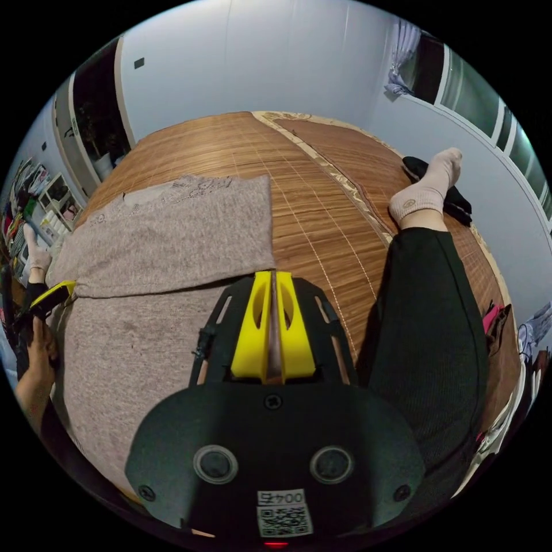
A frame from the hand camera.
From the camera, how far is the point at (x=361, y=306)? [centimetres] approx. 17.9 centimetres
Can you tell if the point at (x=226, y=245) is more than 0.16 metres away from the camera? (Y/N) Y
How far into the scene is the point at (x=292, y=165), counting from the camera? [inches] approx. 12.5 inches
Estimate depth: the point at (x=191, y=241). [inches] approx. 7.9 inches
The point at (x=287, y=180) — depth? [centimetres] approx. 28.4 centimetres
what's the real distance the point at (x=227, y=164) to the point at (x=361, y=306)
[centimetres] approx. 39.4 centimetres
